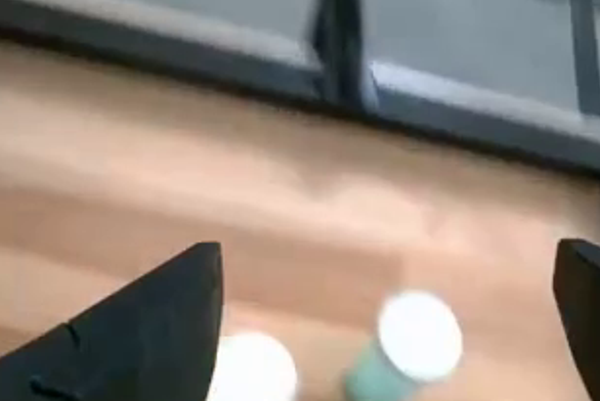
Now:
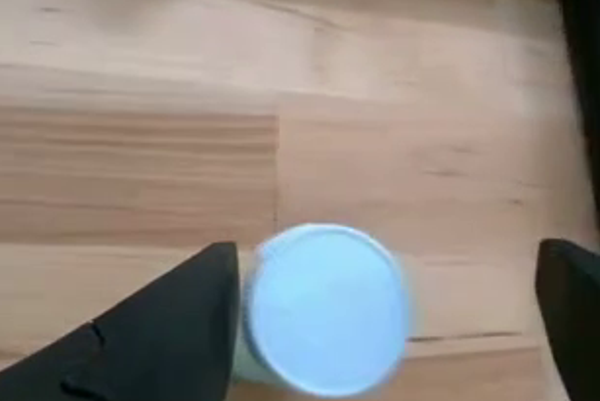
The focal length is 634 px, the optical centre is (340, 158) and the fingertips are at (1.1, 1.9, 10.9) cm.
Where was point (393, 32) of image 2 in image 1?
[485, 217]
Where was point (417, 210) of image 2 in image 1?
[483, 328]
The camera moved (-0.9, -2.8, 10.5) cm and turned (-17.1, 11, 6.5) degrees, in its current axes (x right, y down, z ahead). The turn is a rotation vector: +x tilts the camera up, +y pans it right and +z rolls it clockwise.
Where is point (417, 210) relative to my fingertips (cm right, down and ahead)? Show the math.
Match in image 1: (483, 328)
Lens distortion: small
With the camera's turn undone = (483, 328) rotated by (17.1, -11, -6.5) degrees = (363, 123)
Shift in y = 123 - 210 = -87 px
Pixels from centre = 123 - 158 = -35 px
Depth = (focal length * move down - pixels from centre * move ahead) / shift = (634 * (-2.8) - (-35) * 10.5) / (-87) = (-1775.2 - (-367.5)) / (-87) = -1407.7 / (-87) = 16.2 cm
Right of the camera = (x - centre x) * depth / focal length = (417 - 340) * 16.2 / 634 = 2.0 cm
Down from the camera = (y - centre y) * depth / focal length = (210 - 158) * 16.2 / 634 = 1.3 cm
Offset = (right, down, depth) - fingertips = (2.0, 1.3, 16.2) - (1.1, 1.9, 10.9) = (0.9, -0.6, 5.3) cm
Would closing now pinch that exact spot? no
